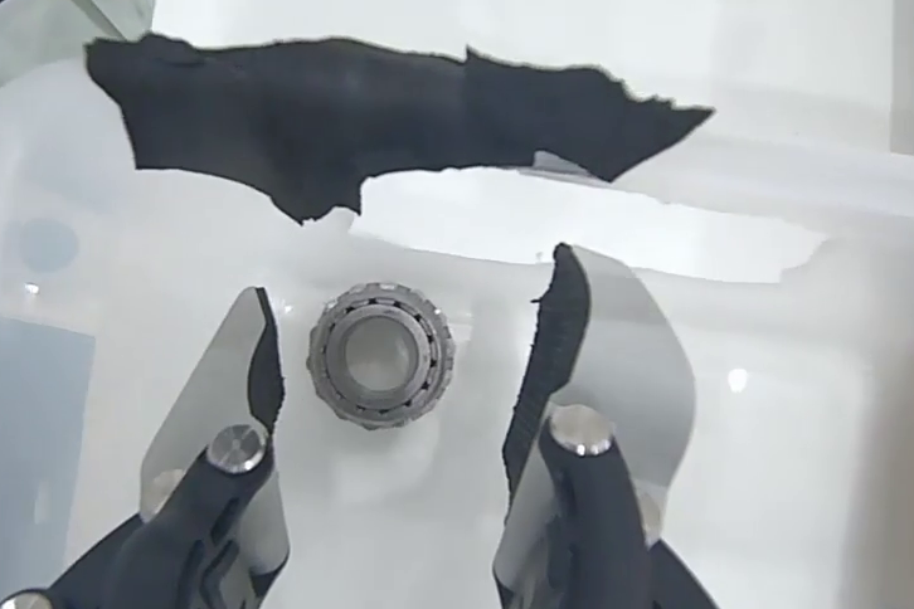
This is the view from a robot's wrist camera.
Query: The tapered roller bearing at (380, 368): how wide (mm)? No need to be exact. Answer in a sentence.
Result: Edge to edge, the tapered roller bearing at (380, 368) spans 36 millimeters.
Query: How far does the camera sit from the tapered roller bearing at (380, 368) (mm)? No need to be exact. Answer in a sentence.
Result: The range from the camera to the tapered roller bearing at (380, 368) is 151 millimeters.
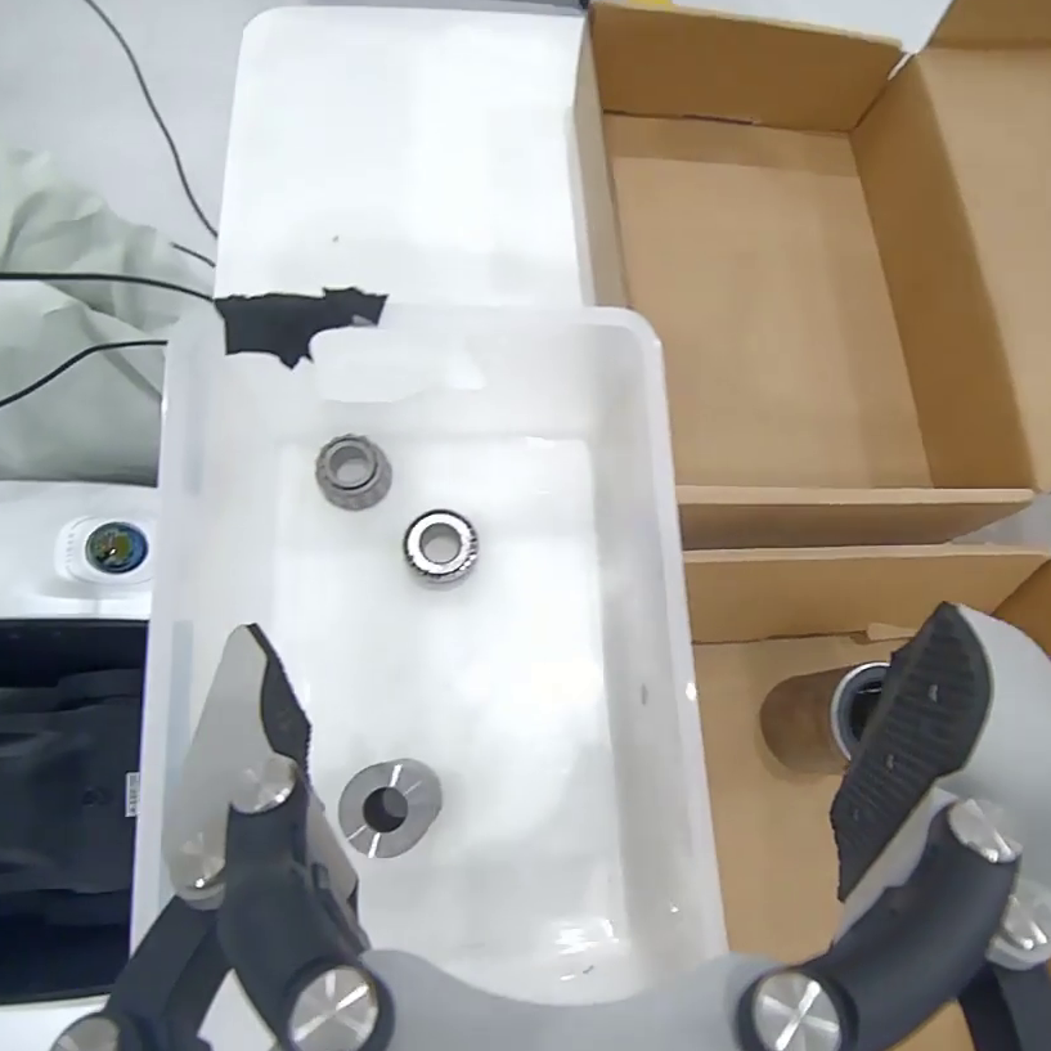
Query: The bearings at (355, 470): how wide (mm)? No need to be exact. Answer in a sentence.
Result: Edge to edge, the bearings at (355, 470) span 36 millimeters.
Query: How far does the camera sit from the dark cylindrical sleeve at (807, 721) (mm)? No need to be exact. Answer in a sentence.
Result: The range from the camera to the dark cylindrical sleeve at (807, 721) is 283 millimeters.
